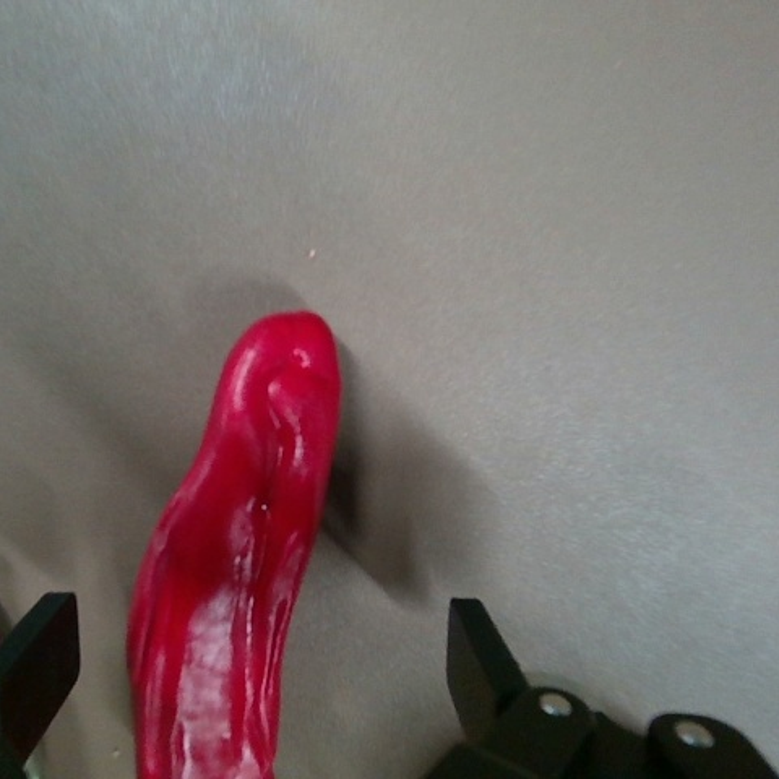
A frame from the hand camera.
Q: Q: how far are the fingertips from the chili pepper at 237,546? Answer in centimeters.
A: Close to 4.6 centimeters.
